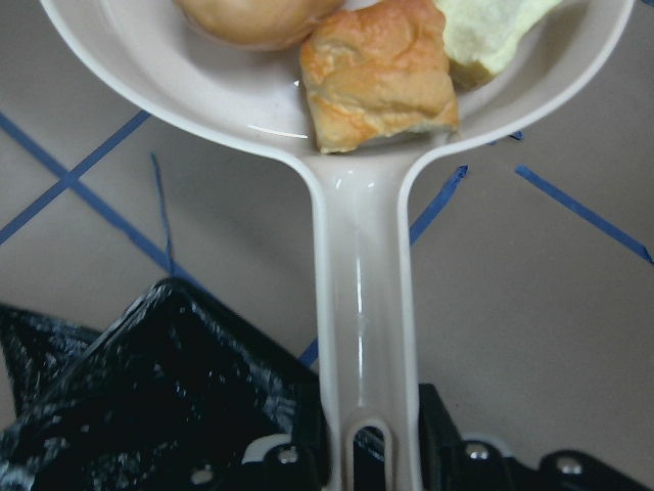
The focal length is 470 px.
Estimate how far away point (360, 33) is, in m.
0.17
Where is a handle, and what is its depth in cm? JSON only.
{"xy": [366, 340], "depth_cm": 14.8}
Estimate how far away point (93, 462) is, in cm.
27.5
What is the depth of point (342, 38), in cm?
17.1
